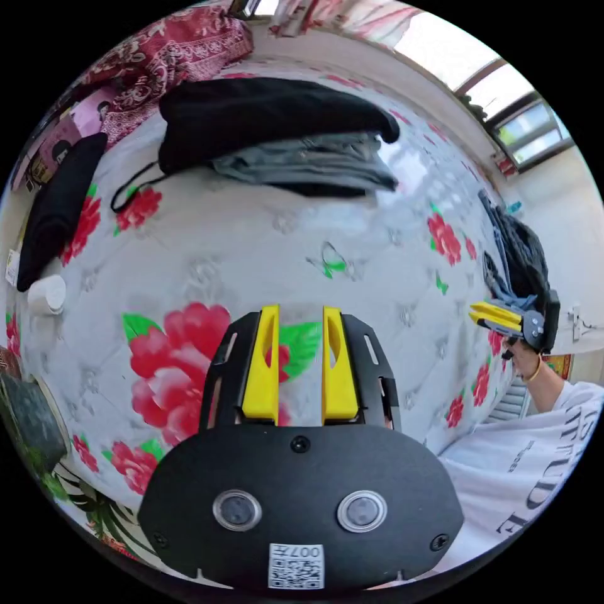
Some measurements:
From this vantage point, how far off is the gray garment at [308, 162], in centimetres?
About 19.8 centimetres

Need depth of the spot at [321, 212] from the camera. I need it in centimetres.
About 21.9 centimetres

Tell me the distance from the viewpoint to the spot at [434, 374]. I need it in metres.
About 0.237 metres

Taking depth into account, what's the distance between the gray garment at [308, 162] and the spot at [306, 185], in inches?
About 1.4 inches

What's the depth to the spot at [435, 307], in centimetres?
About 25.5 centimetres

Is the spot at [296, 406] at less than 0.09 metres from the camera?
No

